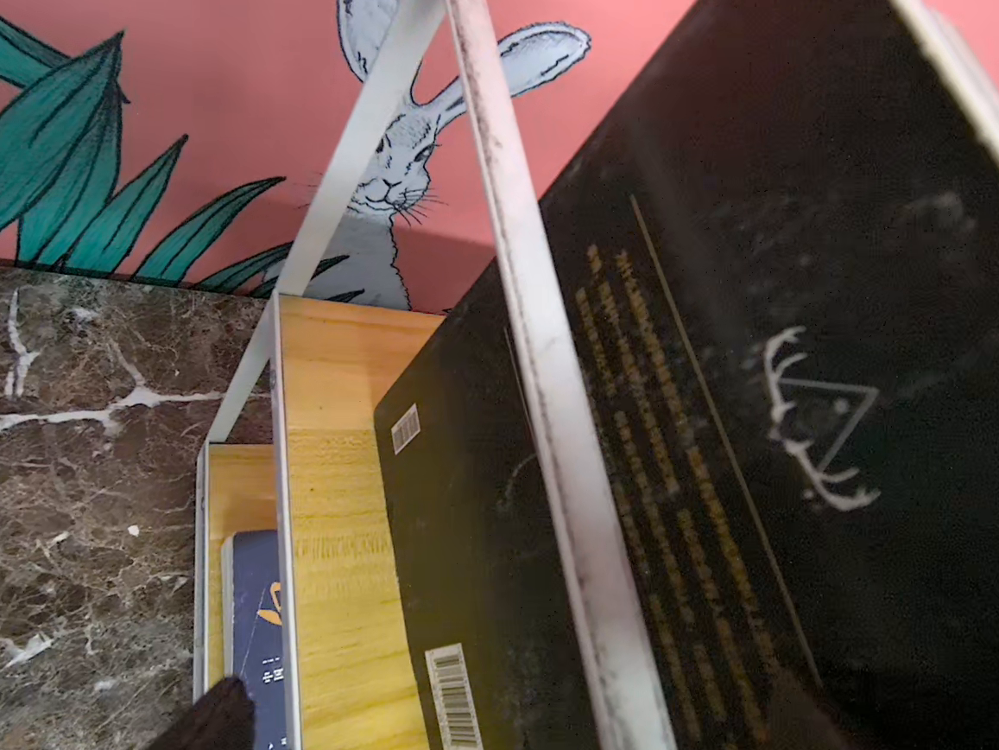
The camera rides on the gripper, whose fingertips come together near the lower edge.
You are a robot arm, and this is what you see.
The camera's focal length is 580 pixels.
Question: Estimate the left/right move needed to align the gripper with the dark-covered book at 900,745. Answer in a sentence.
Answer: The side-to-side move that centers the gripper on the dark-covered book at 900,745 is 2.1 inches right.

